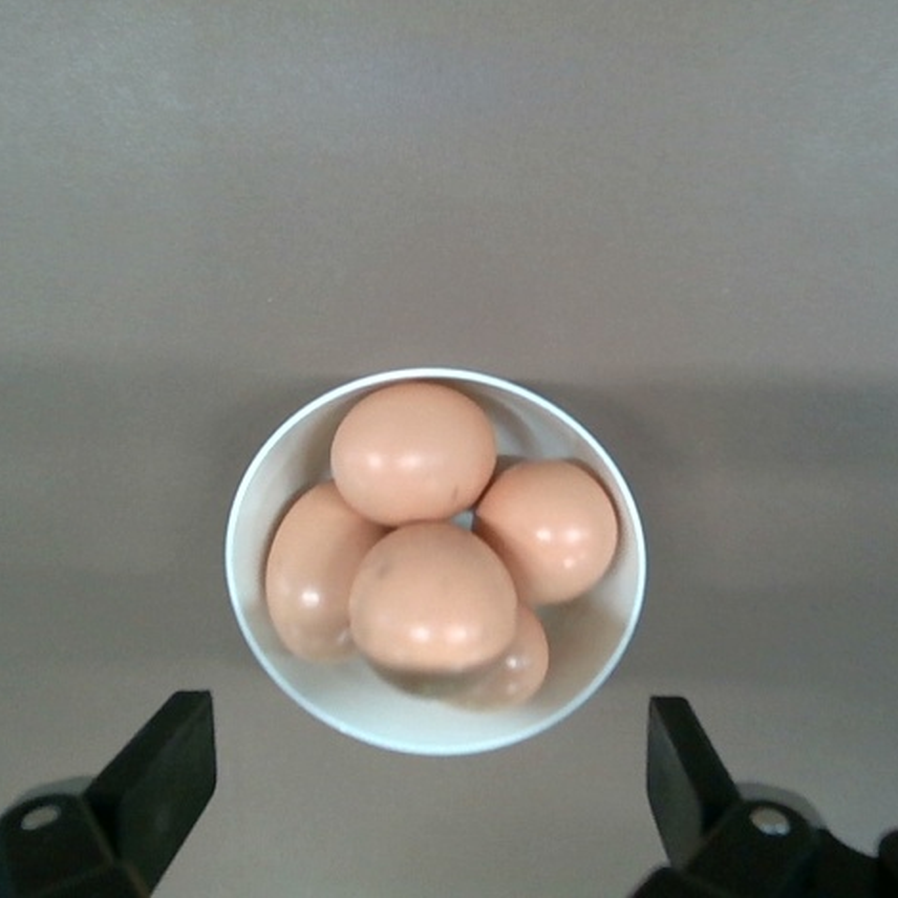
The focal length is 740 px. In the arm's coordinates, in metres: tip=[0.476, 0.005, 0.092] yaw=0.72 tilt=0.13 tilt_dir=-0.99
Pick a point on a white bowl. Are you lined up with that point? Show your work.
White bowl: pixel (589, 631)
Going straight down, the gripper lands at: (442, 670)
Gap right in the picture ~ 0.041 m
Gap up in the picture ~ -0.014 m (measured in the arm's xy plane; from this camera angle, the point appears above the landing spot)
Picture right, in the arm's axes = (cos(yaw), sin(yaw)) = (cos(0.72), sin(0.72)) = (0.752, 0.659)
Picture up, in the arm's axes = (-sin(yaw), cos(yaw)) = (-0.659, 0.752)
Move = gap right * picture right + gap up * picture up = 0.041 * (0.752, 0.659) + (-0.014) * (-0.659, 0.752) = (0.040, 0.016) m
Target = tip + move = (0.476, 0.005) + (0.040, 0.016) = (0.516, 0.021) m
Length of the move = sqrt(0.040**2 + 0.016**2) = 0.043 m
Lined up (within 0.02 m)? 0.043 >= 0.02, so no
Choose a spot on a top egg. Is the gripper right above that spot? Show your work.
Top egg: pixel (415, 449)
Going straight down, the gripper lands at: (442, 670)
Gap right in the picture ~ -0.007 m
Gap up in the picture ~ 0.049 m
Picture right, in the arm's axes = (cos(yaw), sin(yaw)) = (cos(0.72), sin(0.72)) = (0.752, 0.659)
Picture up, in the arm's axes = (-sin(yaw), cos(yaw)) = (-0.659, 0.752)
Move = gap right * picture right + gap up * picture up = -0.007 * (0.752, 0.659) + 0.049 * (-0.659, 0.752) = (-0.038, 0.032) m
Target = tip + move = (0.476, 0.005) + (-0.038, 0.032) = (0.438, 0.037) m
Length of the move = sqrt((-0.038)**2 + 0.032**2) = 0.050 m
Lined up (within 0.02 m)? 0.050 >= 0.02, so no
